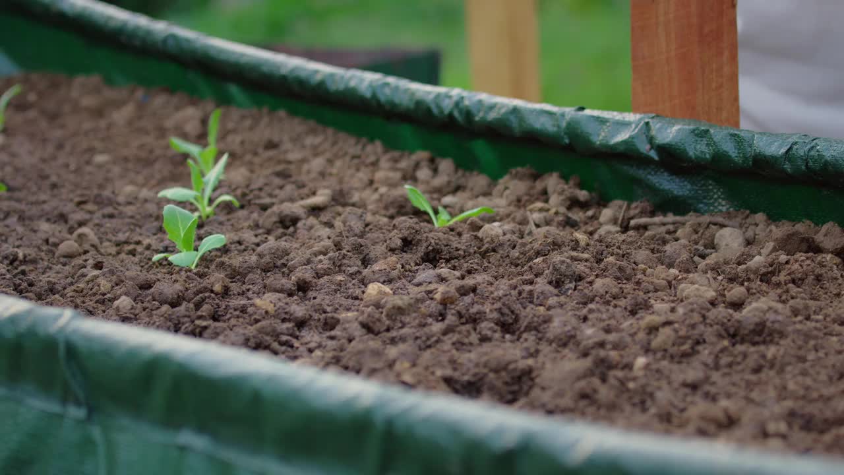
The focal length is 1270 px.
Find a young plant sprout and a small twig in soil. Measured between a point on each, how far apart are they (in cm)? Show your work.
Young plant sprout: pixel (442, 211), depth ~ 114.3 cm
Small twig in soil: pixel (681, 221), depth ~ 112.0 cm
Offset in the image plane ~ 21.2 cm
Depth offset = 114.3 - 112.0 = 2.3 cm
Distance = sqrt(offset in the image plane**2 + depth offset**2) = sqrt(21.2**2 + 2.3**2) = 21.3 cm
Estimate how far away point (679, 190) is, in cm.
114.8
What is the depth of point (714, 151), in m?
1.11
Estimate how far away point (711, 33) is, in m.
1.19
